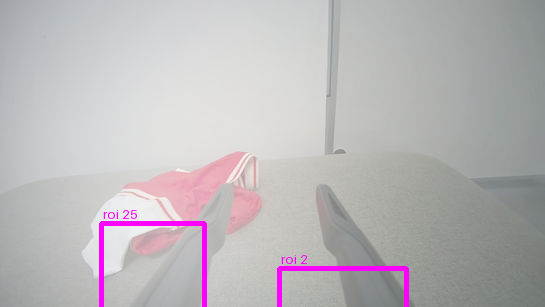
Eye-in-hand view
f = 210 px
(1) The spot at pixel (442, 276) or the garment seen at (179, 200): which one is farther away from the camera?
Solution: the garment seen at (179, 200)
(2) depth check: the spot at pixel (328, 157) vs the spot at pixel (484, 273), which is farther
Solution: the spot at pixel (328, 157)
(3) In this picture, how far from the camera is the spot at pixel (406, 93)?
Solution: approx. 60.3 cm
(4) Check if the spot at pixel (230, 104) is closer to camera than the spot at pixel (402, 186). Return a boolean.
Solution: false
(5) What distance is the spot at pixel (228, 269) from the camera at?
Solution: approx. 23.5 cm
